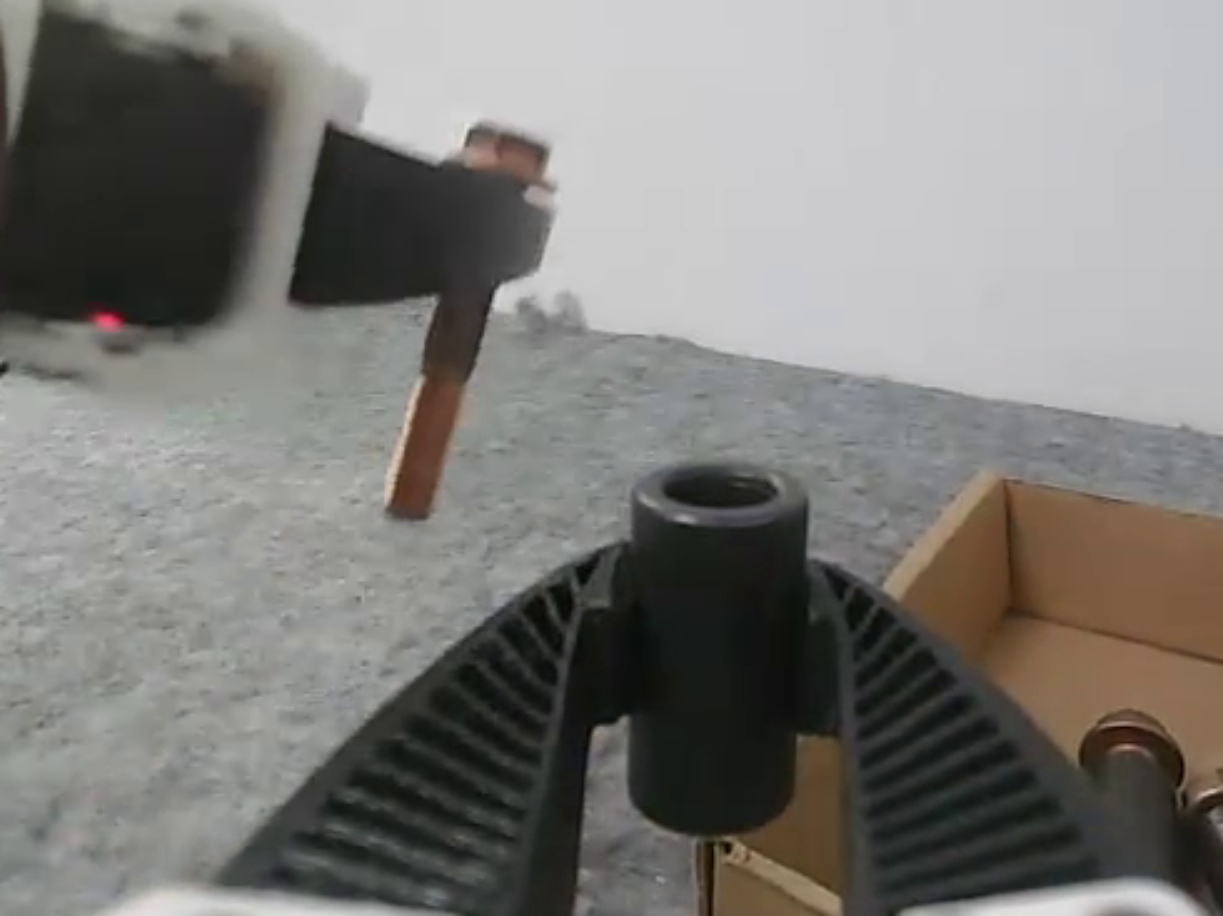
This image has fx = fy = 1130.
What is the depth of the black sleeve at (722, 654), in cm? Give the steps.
Actual size ≈ 3.8 cm
Opposite edges: (719, 462), (725, 834)
Apparent size = √((725 − 719)² + (834 − 462)²) = 372 px
Depth = focal length × actual size / apparent size = 1130 × 3.8 / 372 = 11.5 cm
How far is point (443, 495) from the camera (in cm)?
37.1
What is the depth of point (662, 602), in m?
0.11
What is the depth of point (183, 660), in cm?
29.3
